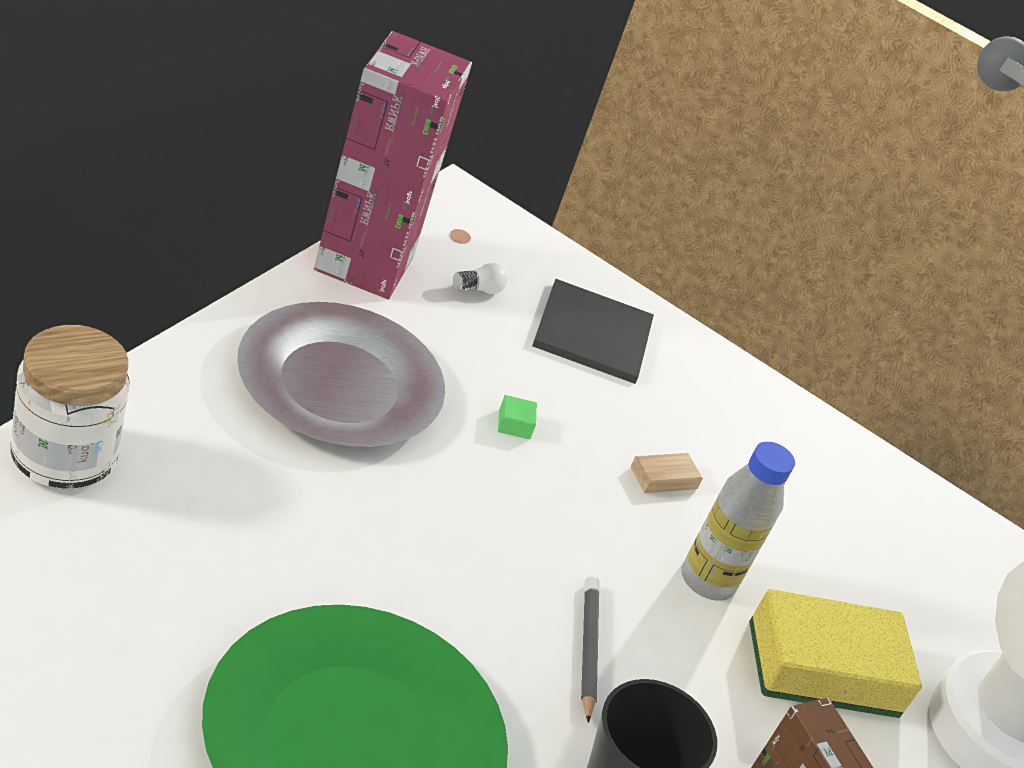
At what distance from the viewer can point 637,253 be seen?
183.2cm

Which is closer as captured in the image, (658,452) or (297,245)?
(658,452)

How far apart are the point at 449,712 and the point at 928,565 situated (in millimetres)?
452

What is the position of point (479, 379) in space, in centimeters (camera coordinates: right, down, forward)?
(-2.6, -0.4, 128.1)

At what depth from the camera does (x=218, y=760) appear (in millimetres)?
937

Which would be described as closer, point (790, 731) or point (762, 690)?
point (790, 731)

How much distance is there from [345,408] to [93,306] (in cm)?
129.7

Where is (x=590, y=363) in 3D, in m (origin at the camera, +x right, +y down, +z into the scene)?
(0.066, -0.017, 1.329)

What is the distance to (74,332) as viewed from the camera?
3.460ft

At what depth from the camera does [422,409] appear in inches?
47.92

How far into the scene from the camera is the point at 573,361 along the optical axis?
4.369 feet

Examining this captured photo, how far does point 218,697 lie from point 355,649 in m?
0.102

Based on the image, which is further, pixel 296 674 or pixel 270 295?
pixel 270 295

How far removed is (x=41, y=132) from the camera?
2.673 metres

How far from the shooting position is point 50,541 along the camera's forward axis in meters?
1.041

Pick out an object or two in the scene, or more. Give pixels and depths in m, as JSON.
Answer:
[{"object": "ball", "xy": [996, 61], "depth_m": 1.154}, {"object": "block", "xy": [666, 472], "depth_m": 1.239}]

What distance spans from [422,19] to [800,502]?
2.249 metres

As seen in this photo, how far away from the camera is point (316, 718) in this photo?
39.06 inches
